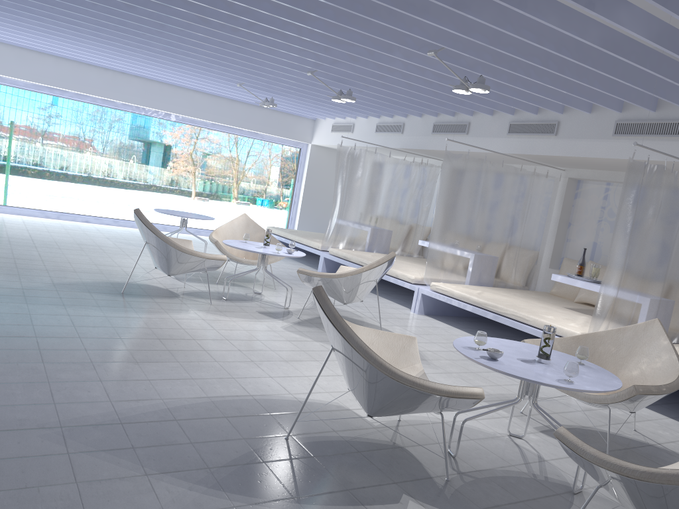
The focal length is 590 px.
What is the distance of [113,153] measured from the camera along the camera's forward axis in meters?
11.1

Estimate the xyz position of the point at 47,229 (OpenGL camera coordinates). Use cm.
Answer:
(-400, 34, -806)

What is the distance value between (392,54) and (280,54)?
4.82 ft

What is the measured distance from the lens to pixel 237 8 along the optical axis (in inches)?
187

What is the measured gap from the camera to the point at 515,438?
334cm

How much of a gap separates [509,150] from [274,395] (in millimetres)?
4840

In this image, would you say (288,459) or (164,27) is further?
(164,27)

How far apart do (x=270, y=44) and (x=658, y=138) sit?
377 cm

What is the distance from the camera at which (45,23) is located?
648cm

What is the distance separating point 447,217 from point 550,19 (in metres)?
3.17

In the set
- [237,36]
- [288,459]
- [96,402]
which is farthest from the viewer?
[237,36]

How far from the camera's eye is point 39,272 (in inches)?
213

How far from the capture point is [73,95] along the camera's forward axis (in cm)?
909

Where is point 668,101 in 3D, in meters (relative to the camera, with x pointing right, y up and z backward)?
(2.84, 1.32, -5.08)

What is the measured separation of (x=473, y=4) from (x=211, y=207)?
30.2 ft

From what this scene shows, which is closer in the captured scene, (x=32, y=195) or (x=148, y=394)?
(x=148, y=394)

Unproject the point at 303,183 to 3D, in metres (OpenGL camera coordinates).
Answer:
(-0.70, 1.36, -11.32)

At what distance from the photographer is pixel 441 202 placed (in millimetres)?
6556

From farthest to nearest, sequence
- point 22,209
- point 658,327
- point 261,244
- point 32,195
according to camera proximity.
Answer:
point 32,195 → point 22,209 → point 261,244 → point 658,327

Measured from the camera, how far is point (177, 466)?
237cm

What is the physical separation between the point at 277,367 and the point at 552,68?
126 inches

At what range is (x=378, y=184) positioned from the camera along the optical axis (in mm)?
8725

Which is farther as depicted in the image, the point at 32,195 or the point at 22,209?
the point at 32,195
